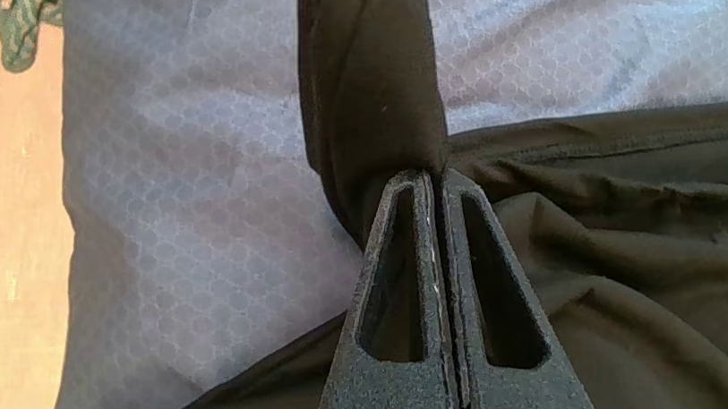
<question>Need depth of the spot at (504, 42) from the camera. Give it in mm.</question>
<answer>260mm</answer>
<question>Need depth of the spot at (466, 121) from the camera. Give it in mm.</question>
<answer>248mm</answer>
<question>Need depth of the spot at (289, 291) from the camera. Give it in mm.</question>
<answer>216mm</answer>
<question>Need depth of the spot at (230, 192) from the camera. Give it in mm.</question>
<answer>223mm</answer>
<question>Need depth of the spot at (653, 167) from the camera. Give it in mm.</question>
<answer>254mm</answer>
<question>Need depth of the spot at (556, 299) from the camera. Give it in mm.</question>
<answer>219mm</answer>
